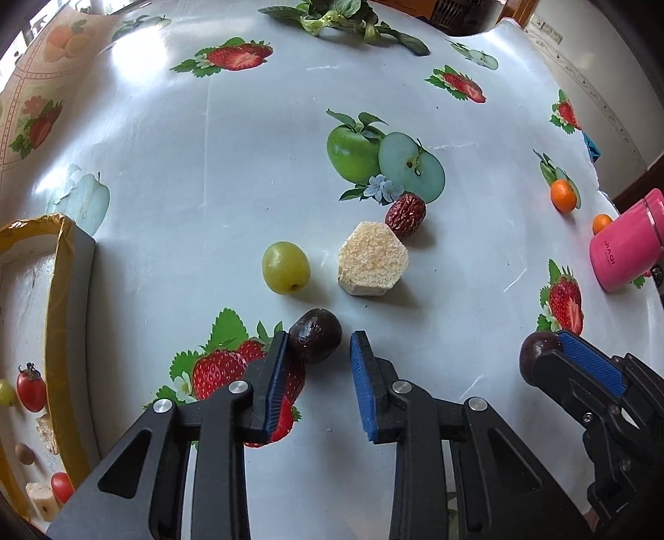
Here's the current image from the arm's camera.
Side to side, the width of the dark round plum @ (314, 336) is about 1 in.
